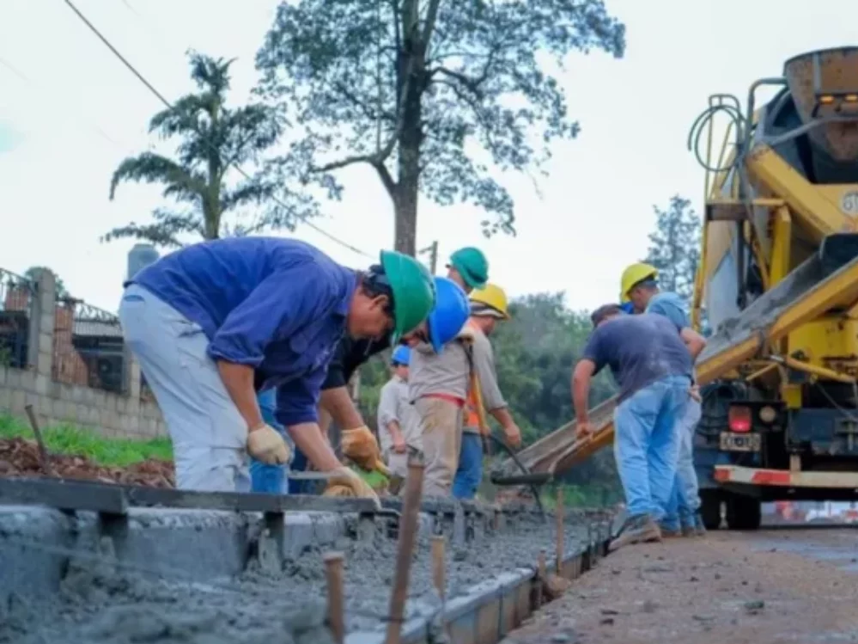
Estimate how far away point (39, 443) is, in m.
6.67
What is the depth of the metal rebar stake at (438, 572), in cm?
407.8
